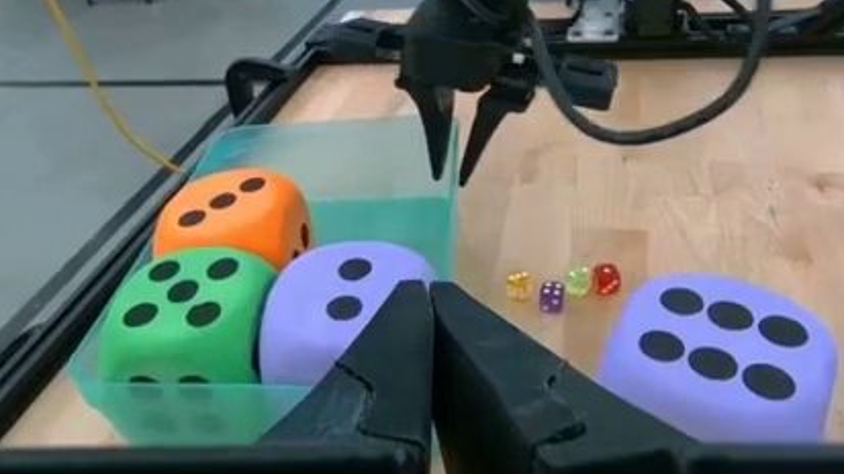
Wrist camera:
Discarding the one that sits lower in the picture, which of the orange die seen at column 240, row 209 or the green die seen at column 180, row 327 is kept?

the orange die

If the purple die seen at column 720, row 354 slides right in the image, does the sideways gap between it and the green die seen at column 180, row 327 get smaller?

no

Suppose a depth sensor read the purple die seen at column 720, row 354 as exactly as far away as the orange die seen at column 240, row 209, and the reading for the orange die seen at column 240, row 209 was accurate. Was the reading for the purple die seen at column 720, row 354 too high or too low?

too high

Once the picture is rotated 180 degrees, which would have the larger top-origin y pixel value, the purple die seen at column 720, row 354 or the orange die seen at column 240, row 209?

the orange die

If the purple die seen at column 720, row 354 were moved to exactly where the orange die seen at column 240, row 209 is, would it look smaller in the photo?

yes

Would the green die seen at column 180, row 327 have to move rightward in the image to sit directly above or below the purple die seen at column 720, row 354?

yes

